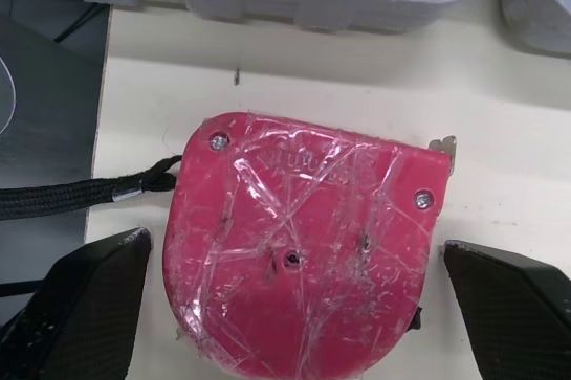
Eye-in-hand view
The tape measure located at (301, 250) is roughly 6 centimetres across.
